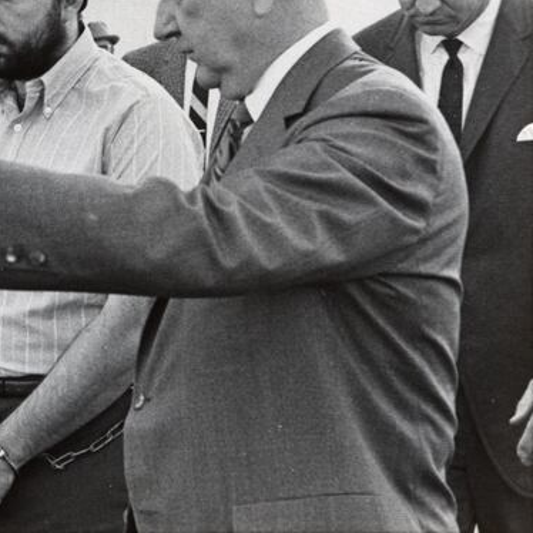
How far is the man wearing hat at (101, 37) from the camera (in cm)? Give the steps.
Edges: (88, 22), (115, 51)
Physical size ≈ 23.7 cm
Size in pixels = √((115 - 88)² + (51 - 22)²) = 40 px
Focal length ≈ 1300 px
Depth = focal length × physical size / size in pixels = 1300 × 23.7 / 40 = 770.2 cm
